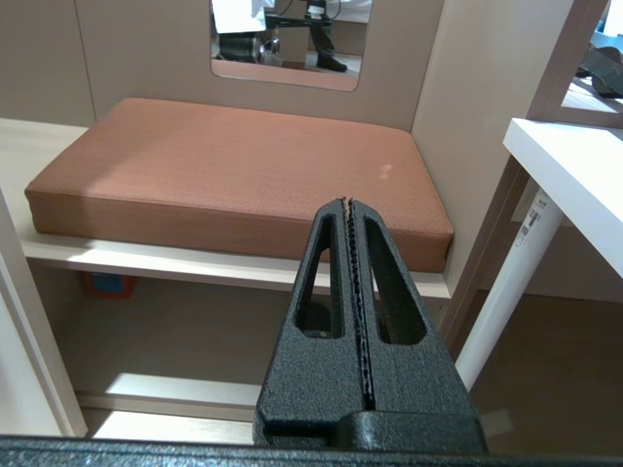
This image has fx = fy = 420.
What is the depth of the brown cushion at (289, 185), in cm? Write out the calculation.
Real size ≈ 66.8 cm
Opposite edges: (51, 161), (440, 201)
Apparent size = √((440 - 51)² + (201 - 161)²) = 391 px
Depth = focal length · real size / apparent size = 420 · 66.8 / 391 = 71.8 cm
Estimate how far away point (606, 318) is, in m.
1.292
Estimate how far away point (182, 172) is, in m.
0.713
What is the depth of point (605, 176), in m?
0.385
